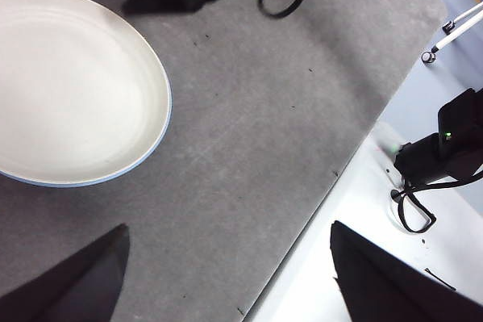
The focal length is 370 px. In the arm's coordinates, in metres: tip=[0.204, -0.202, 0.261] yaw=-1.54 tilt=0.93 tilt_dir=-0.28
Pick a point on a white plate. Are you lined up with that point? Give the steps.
White plate: at (56, 84)
Spot straight below the gripper: (127, 306)
Gap right in the picture ≈ -0.094 m
Gap up in the picture ≈ 0.179 m
Picture right, in the arm's axes = (cos(yaw), sin(yaw)) = (cos(-1.54), sin(-1.54)) = (0.031, -1.000)
Picture up, in the arm's axes = (-sin(yaw), cos(yaw)) = (1.000, 0.031)
Move = gap right × picture right + gap up × picture up = -0.094 × (0.031, -1.000) + 0.179 × (1.000, 0.031) = (0.176, 0.100) m
New position = tip + move = (0.204, -0.202) + (0.176, 0.100) = (0.380, -0.102) m
Distance to move = √(0.176² + 0.100²) = 0.202 m
Lined up (within 0.02 m)? 0.202 ≥ 0.02, so no
